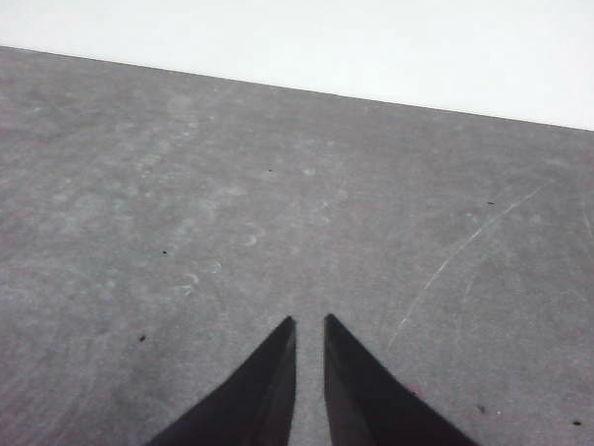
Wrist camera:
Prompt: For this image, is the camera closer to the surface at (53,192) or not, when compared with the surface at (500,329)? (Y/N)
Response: N

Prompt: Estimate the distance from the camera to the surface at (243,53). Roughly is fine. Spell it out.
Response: Sixty-eight centimetres

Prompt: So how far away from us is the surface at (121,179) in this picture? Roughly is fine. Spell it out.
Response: Forty-one centimetres

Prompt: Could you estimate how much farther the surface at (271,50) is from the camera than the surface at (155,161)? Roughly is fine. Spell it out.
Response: Twenty-two centimetres

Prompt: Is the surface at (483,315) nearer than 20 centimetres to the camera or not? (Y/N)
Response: N

